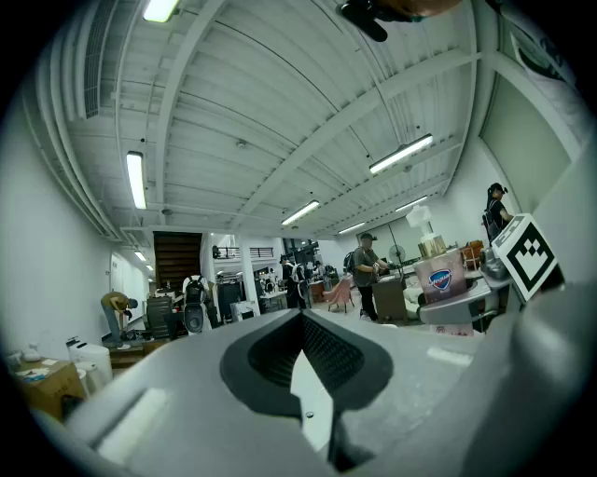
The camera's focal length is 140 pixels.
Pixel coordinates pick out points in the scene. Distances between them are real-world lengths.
Question: How long would a straight line from pixel <264, 262> to pixel <187, 227> be? No need to be exact.
Answer: approx. 9 ft

Question: How long would a straight line from pixel <181, 203> to pixel <394, 170> be? No need to be exact.
Answer: approx. 14 ft

Question: How long would a straight line from pixel <207, 247> to pixel <228, 115> be? No need to be exact.
Answer: approx. 10 ft

Question: depth from camera for pixel <264, 262>
No need to be exact.
Answer: approx. 16 ft

Question: Nearer to camera: pixel <187, 227>, or pixel <207, 247>?
Answer: pixel <187, 227>

Question: the depth at pixel <394, 170>? No need to be exact.
Answer: approx. 8 ft

Question: Estimate depth: pixel <181, 203>. No need to be exact.
Answer: approx. 7 ft

Question: From where this photo was taken, how far away is pixel <228, 115>? No need to be exact.
Answer: approx. 4 ft

